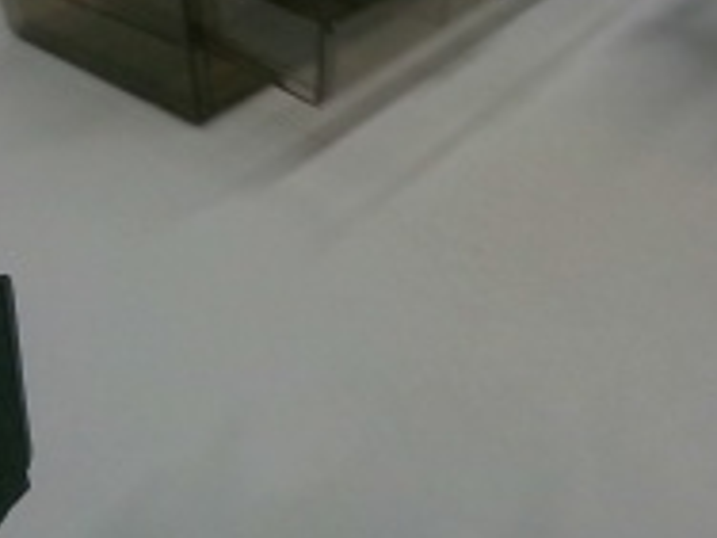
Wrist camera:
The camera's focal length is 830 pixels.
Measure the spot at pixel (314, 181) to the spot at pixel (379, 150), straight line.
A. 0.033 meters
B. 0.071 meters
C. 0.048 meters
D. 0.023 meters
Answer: A.
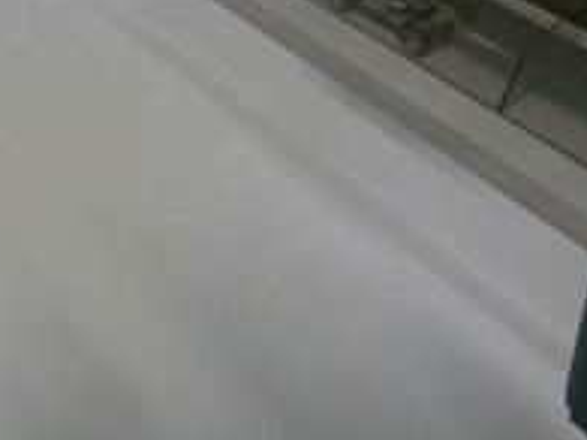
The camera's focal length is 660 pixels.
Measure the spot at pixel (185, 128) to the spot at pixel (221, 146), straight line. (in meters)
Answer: 0.014 meters
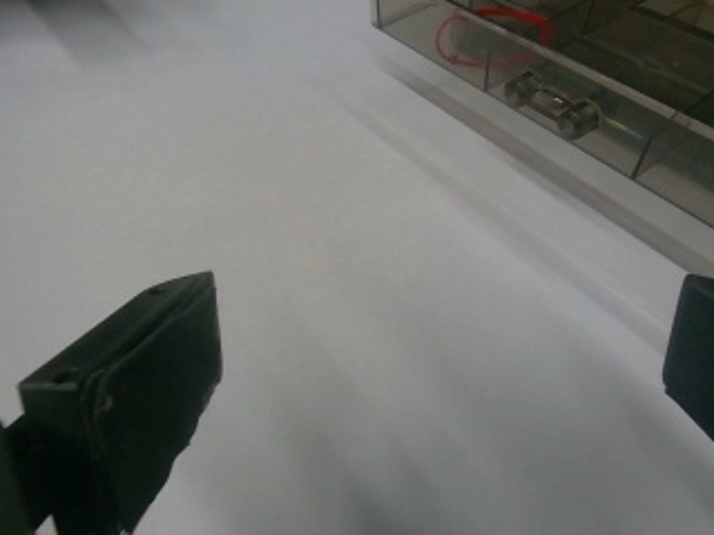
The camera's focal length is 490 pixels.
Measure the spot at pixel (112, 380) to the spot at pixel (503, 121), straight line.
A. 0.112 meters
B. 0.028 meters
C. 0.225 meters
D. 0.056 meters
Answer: C.
